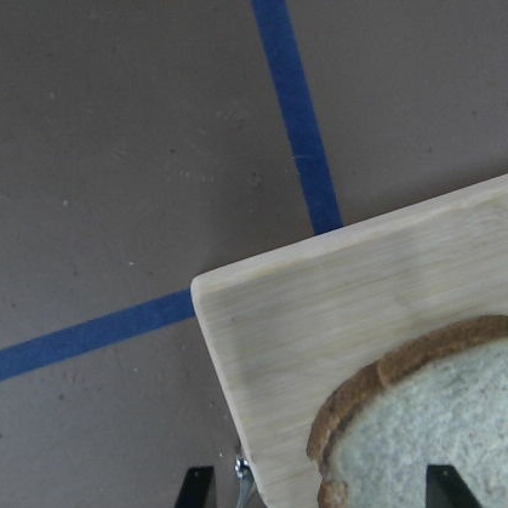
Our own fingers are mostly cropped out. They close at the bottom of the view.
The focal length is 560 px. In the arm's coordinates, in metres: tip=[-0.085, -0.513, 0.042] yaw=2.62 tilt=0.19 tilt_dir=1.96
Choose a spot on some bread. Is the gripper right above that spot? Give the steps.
Bread: at (484, 397)
Going straight down, the gripper lands at: (302, 452)
Error right in the picture: about 0.058 m
Error up in the picture: about 0.017 m
Picture right, in the arm's axes = (cos(yaw), sin(yaw)) = (cos(2.62), sin(2.62)) = (-0.867, 0.498)
Picture up, in the arm's axes = (-sin(yaw), cos(yaw)) = (-0.498, -0.867)
Move = error right * picture right + error up * picture up = 0.058 * (-0.867, 0.498) + 0.017 * (-0.498, -0.867) = (-0.059, 0.014) m
Target = tip + move = (-0.085, -0.513) + (-0.059, 0.014) = (-0.144, -0.499) m
Length of the move = sqrt((-0.059)^2 + 0.014^2) = 0.061 m
Lined up (within 0.02 m)? 0.061 >= 0.02, so no
